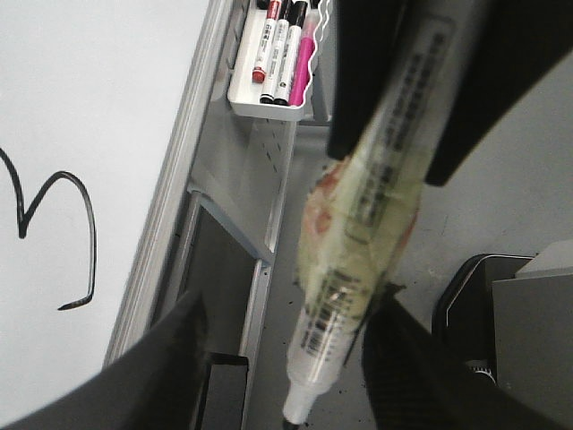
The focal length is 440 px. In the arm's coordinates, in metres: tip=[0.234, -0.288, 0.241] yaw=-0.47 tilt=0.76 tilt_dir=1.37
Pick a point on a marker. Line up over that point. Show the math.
Marker: pixel (359, 225)
Where the gripper would land: (285, 322)
Gap right in the picture ≈ 0.021 m
Gap up in the picture ≈ 0.015 m
Picture right, in the arm's axes = (cos(yaw), sin(yaw)) = (cos(-0.47), sin(-0.47)) = (0.892, -0.453)
Picture up, in the arm's axes = (-sin(yaw), cos(yaw)) = (0.453, 0.892)
Move = gap right × picture right + gap up × picture up = 0.021 × (0.892, -0.453) + 0.015 × (0.453, 0.892) = (0.026, 0.004) m
Target = tip + move = (0.234, -0.288) + (0.026, 0.004) = (0.260, -0.284) m
Distance to move = √(0.026² + 0.004²) = 0.026 m
Lined up before the move (within 0.02 m)? 0.026 ≥ 0.02, so no
